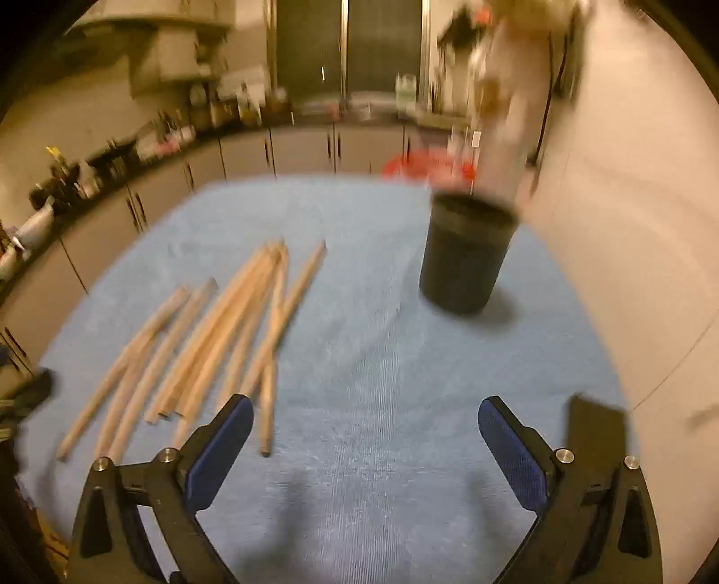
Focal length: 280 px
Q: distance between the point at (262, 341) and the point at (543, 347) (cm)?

24.7 centimeters.

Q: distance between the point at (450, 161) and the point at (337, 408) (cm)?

91.5 centimeters.

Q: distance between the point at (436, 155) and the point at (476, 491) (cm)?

98.6 centimeters.

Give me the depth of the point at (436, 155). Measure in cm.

82.8 centimeters.

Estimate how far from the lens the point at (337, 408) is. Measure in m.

0.177 meters.

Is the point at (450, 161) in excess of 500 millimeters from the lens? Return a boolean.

True

